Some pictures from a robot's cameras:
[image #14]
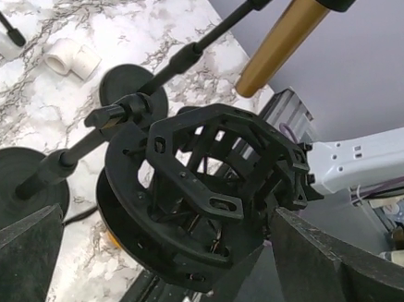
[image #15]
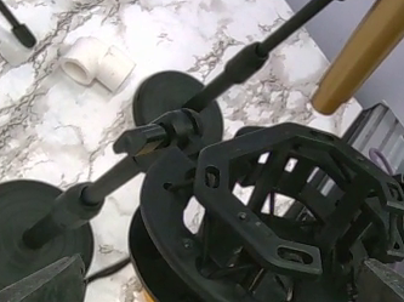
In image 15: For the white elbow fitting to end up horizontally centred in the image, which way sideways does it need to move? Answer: right
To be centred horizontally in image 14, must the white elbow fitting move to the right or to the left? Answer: right
